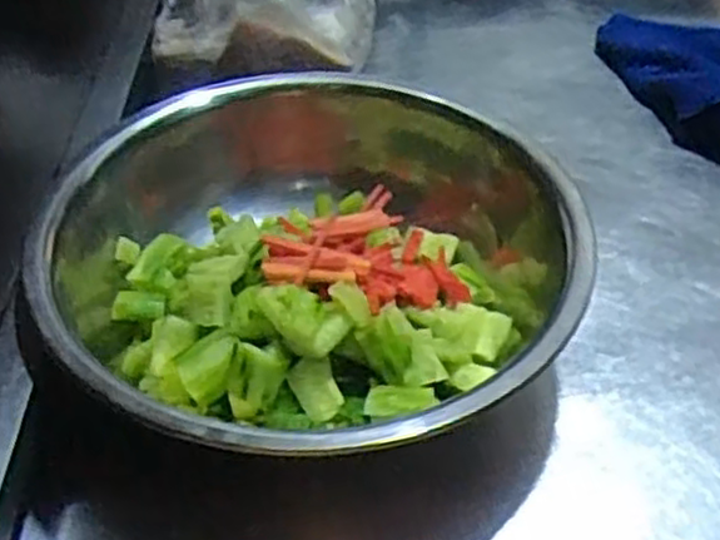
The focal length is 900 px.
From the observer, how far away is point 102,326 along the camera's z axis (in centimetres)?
45.8

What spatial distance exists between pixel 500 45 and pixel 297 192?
26.2 centimetres

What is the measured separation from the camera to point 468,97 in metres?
0.646

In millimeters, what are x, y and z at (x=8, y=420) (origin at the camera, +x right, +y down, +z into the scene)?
(-147, 63, 368)

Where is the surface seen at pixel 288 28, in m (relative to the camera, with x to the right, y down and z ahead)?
(-0.046, -0.155, 0.574)

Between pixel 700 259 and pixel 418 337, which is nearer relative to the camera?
pixel 418 337

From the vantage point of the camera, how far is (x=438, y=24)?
0.752 m

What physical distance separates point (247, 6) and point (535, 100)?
215 millimetres

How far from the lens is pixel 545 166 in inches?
17.93

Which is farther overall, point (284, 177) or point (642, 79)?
point (642, 79)

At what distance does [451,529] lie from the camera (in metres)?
0.405

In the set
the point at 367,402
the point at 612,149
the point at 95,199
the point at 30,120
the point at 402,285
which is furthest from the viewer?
the point at 30,120

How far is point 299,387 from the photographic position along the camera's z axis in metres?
0.394

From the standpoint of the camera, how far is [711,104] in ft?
1.891

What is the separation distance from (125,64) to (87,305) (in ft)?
0.663

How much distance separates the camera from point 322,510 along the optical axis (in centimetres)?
41.1

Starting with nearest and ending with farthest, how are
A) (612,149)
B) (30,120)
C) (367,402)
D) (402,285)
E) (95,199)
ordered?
(367,402) < (402,285) < (95,199) < (612,149) < (30,120)

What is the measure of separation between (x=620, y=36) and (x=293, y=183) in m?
0.322

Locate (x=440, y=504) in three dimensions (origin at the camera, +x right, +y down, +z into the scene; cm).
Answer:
(3.5, 10.4, 40.4)

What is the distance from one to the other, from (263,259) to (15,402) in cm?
12.9

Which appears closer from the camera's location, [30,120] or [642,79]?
[642,79]

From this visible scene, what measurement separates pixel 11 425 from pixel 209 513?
10.1 centimetres

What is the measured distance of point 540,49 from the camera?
691 millimetres
